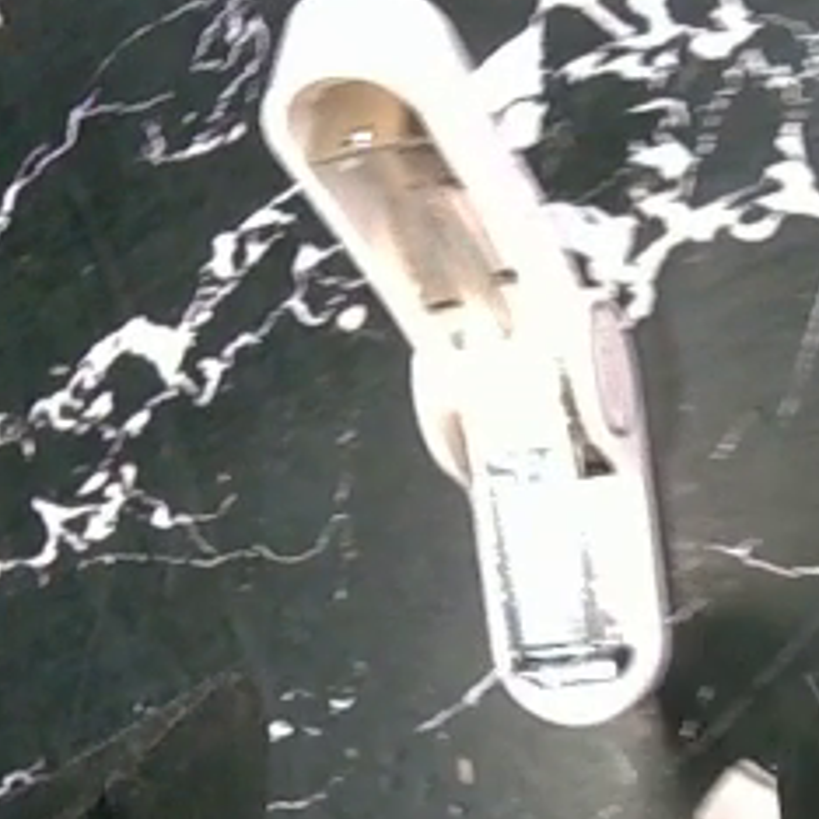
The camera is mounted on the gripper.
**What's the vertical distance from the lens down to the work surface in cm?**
21.3cm

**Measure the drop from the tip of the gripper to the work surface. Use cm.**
7.4cm

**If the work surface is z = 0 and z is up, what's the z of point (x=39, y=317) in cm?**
0.0cm

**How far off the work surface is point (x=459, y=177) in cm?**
5.3cm

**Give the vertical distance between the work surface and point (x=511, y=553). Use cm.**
1.7cm

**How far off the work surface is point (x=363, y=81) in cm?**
6.8cm

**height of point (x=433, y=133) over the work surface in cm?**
6.0cm

